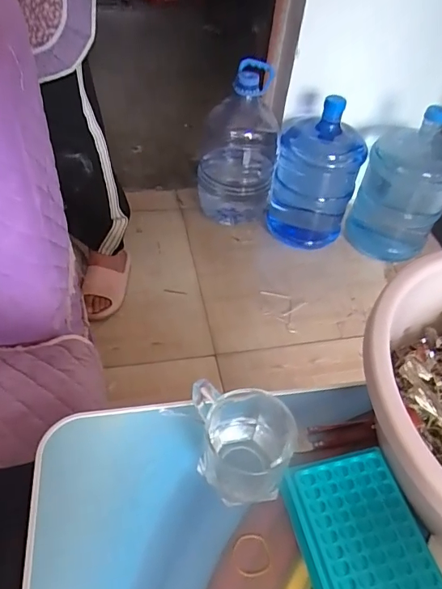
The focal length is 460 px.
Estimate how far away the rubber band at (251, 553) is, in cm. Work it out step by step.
Edge pixels: (251, 533), (251, 577)
Actual size: about 3.6 cm
Size in the image = 577 - 533 = 44 px
Distance = focal length * actual size / size in the image = 460 * 3.6 / 44 = 37.6 cm
